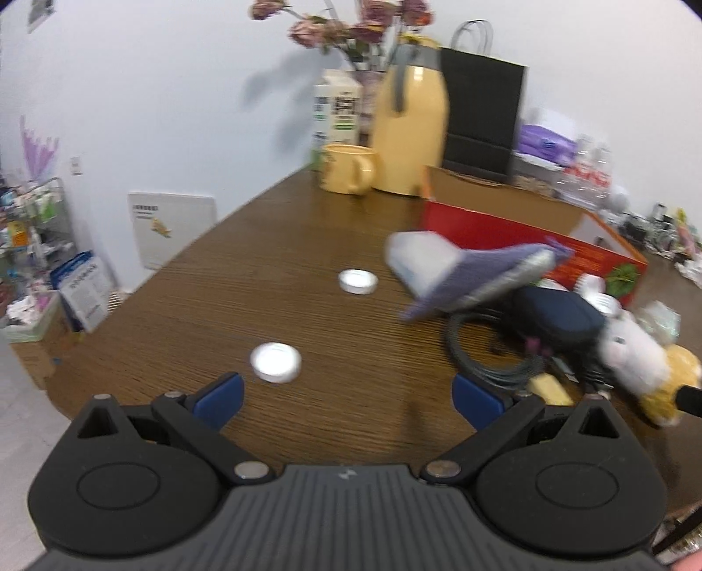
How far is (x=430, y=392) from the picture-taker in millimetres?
219

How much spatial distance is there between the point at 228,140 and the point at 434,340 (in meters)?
0.876

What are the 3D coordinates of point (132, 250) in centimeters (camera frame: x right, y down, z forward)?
(-90.6, -18.1, 115.4)

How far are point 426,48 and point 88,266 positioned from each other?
1.478 m

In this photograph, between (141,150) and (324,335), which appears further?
(141,150)

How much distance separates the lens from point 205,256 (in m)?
0.349

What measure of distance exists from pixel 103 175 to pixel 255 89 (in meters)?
0.764

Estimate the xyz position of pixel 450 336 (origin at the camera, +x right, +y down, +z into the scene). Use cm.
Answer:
(8.1, 3.4, 25.0)

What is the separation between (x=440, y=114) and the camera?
51.9 cm

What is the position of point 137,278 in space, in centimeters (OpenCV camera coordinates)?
(-93.7, -6.5, 123.6)

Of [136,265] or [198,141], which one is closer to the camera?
[198,141]

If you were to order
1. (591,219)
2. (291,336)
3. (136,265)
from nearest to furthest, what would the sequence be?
(291,336), (591,219), (136,265)

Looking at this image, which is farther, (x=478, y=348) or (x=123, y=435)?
(x=478, y=348)

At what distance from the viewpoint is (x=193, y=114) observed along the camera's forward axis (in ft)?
2.686

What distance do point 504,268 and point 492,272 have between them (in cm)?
1.0

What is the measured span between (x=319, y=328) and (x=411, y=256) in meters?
0.114

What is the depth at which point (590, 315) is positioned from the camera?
0.246m

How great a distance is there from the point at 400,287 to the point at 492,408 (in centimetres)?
22.8

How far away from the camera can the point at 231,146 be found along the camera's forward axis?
0.860 metres

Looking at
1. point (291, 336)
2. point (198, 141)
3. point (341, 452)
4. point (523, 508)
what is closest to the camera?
point (523, 508)

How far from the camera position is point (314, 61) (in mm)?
694

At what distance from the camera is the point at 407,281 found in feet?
1.026

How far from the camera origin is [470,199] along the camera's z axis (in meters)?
0.538
